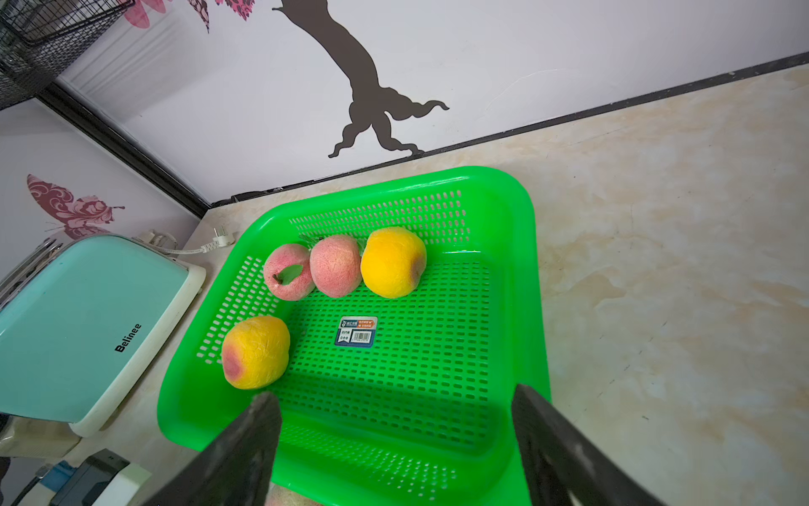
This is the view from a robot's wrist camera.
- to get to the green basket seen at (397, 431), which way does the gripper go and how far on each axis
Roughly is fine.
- 0 inches right, 7 inches down and 4 inches forward
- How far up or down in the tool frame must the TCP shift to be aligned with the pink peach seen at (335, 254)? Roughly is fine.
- 3 inches down
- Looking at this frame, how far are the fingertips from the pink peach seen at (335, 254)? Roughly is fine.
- 10 inches
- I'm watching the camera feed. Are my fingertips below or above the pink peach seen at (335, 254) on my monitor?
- below
